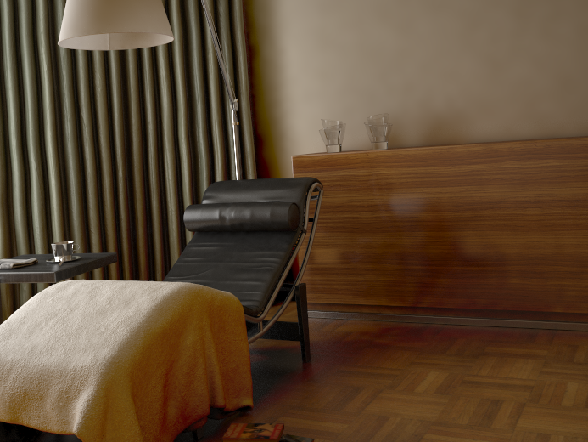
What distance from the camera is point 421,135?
4.27m

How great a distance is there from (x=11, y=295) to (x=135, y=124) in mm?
1164

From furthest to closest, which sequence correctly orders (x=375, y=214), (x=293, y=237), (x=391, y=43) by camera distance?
1. (x=391, y=43)
2. (x=375, y=214)
3. (x=293, y=237)

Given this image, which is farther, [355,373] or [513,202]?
[513,202]

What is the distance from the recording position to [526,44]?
3.97m

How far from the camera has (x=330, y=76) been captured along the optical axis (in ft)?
14.6

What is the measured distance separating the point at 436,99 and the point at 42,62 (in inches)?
87.1

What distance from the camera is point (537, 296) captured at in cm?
369

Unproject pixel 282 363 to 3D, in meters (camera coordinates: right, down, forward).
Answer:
(-0.05, 0.62, 3.40)

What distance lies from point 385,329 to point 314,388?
36.7 inches

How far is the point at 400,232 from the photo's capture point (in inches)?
155

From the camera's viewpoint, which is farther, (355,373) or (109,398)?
(355,373)

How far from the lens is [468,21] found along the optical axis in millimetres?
4077

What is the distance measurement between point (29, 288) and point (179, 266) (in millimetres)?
1143

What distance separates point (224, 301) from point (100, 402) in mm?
709

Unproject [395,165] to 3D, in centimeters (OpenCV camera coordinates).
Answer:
(53, -29, 390)

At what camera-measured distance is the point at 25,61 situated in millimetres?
3988

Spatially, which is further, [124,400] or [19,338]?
[19,338]

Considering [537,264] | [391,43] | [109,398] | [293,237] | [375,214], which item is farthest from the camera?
[391,43]

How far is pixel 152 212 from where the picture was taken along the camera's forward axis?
4394 millimetres

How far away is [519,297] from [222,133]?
1882 millimetres

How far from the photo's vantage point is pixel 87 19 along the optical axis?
2.65 metres

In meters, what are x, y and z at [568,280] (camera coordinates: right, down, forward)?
(1.28, 0.27, 3.63)
